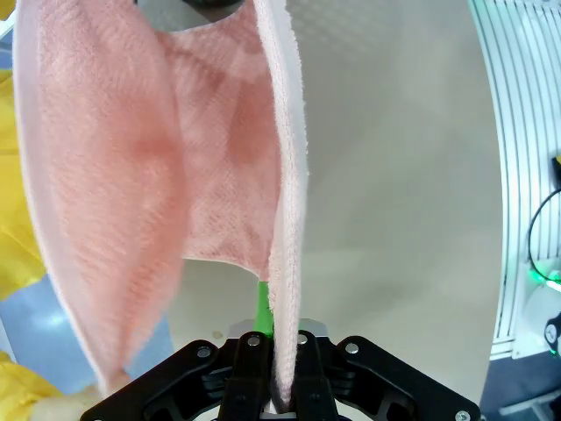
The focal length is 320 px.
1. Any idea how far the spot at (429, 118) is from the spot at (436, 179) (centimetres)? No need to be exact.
about 9 centimeters
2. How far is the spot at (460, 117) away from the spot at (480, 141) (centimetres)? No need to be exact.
about 5 centimeters
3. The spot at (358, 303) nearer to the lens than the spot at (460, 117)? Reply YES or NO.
NO
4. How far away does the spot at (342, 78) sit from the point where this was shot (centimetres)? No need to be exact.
about 44 centimeters
